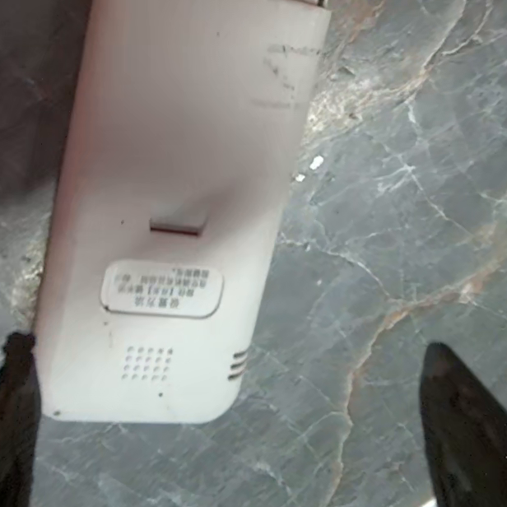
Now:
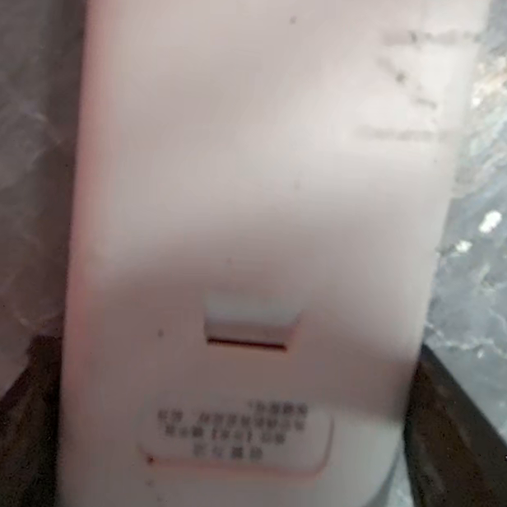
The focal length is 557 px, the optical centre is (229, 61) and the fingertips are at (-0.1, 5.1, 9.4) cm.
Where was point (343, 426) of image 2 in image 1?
[230, 285]
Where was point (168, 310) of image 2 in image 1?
[128, 207]
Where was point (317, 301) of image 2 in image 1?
[219, 206]
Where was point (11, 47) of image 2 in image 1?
[12, 31]
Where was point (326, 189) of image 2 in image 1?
[230, 136]
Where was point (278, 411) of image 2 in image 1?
[191, 274]
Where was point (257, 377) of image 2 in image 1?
[180, 253]
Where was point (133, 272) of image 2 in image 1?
[108, 183]
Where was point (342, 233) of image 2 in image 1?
[238, 164]
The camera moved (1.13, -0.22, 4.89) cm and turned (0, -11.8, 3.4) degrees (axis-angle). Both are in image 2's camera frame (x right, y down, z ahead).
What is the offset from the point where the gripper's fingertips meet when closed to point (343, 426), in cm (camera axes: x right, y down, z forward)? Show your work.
In image 1: (230, 285)
Lens distortion: small
Corrected for the turn = (230, 285) rotated by (0, 11.8, -3.4) degrees = (360, 287)
Shift in y = 287 - 426 = -139 px
Pixels from centre = 287 - 61 = 226 px
Depth = (focal length * move down - pixels from centre * move ahead) / shift = (557 * (-0.22) - 226 * 4.89) / (-139) = (-122.54 - 1105.14) / (-139) = -1227.68 / (-139) = 8.8 cm
Right of the camera: about 1.8 cm
Down from the camera: about 5.4 cm
Offset = (right, down, depth) - fingertips = (1.8, 5.4, 8.8) - (-0.1, 5.1, 9.4) = (1.9, 0.3, -0.6) cm
Between the fingers? yes
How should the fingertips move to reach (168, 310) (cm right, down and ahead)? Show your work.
In image 1: (128, 207)
Lens distortion: small
Corrected for the turn = (128, 207) rotated by (0, 11.8, -3.4) degrees = (252, 207)
Shift in y = 207 - 310 = -103 px
Pixels from centre = 207 - 61 = 146 px
Depth = (focal length * move down - pixels from centre * move ahead) / shift = (557 * (-0.22) - 146 * 4.89) / (-103) = (-122.54 - 713.94) / (-103) = -836.48 / (-103) = 8.1 cm
Right of the camera: about -0.9 cm
Down from the camera: about 3.4 cm
Offset = (right, down, depth) - fingertips = (-0.9, 3.4, 8.1) - (-0.1, 5.1, 9.4) = (-0.8, -1.7, -1.3) cm
Between the fingers? no
